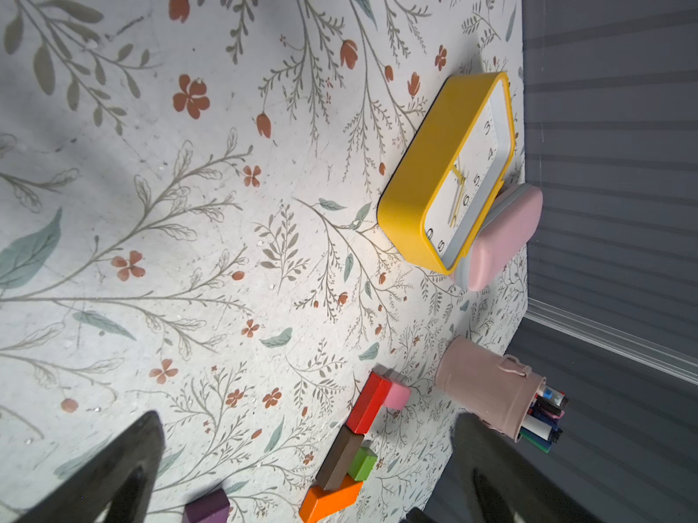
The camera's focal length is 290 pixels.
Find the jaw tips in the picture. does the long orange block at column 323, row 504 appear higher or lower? Lower.
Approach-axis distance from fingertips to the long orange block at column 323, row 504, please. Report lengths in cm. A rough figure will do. 10
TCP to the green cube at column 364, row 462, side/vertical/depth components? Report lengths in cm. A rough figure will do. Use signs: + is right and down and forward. (+6, +26, +14)
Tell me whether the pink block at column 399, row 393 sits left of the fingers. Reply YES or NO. NO.
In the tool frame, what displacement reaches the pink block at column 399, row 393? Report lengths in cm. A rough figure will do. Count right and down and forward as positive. (+10, +19, +18)
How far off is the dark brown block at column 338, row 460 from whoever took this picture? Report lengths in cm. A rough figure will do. 30
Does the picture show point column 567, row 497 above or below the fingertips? Below.
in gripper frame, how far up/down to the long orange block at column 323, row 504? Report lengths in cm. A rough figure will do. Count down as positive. +26
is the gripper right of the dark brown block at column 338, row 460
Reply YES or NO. NO.
